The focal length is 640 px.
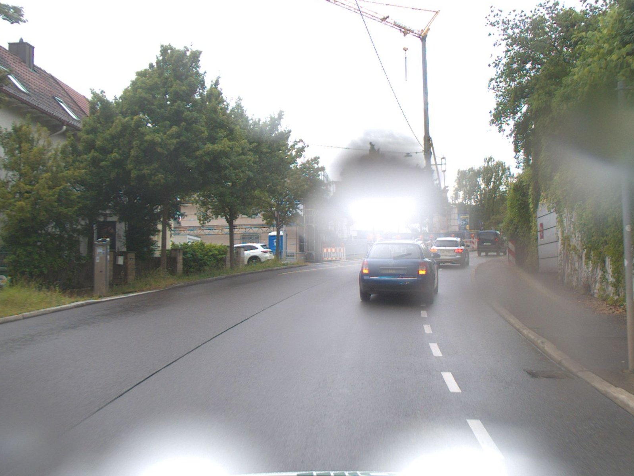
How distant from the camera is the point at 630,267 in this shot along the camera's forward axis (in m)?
12.4

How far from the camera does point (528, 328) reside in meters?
10.7

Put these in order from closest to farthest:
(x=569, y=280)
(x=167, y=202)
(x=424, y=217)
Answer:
1. (x=569, y=280)
2. (x=167, y=202)
3. (x=424, y=217)

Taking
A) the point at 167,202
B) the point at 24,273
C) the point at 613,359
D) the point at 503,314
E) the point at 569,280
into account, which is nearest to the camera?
the point at 613,359

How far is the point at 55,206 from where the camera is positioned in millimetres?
18738

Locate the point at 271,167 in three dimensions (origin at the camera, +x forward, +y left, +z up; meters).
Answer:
(28.92, 2.06, 3.04)

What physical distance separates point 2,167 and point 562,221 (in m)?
17.5

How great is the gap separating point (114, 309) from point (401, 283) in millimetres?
6298

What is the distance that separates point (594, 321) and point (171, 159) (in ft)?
47.3

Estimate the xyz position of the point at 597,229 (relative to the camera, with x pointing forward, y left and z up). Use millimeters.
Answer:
(14184, -6213, 183)

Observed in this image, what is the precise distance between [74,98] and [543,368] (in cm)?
3008

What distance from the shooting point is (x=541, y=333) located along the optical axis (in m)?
10.0

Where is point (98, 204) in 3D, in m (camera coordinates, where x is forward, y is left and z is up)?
(21.42, 7.32, 1.06)

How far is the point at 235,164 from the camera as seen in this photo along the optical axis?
2171cm

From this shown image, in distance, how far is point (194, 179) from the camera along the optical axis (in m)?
21.0

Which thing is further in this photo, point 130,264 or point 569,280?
point 130,264

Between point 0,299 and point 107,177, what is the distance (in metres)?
7.74

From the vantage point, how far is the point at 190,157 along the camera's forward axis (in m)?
21.1

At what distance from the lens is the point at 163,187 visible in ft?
66.3

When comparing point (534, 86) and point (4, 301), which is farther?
point (534, 86)

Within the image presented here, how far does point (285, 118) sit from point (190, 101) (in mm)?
9184

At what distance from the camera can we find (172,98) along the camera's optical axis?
20796mm

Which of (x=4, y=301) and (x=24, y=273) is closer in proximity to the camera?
(x=4, y=301)
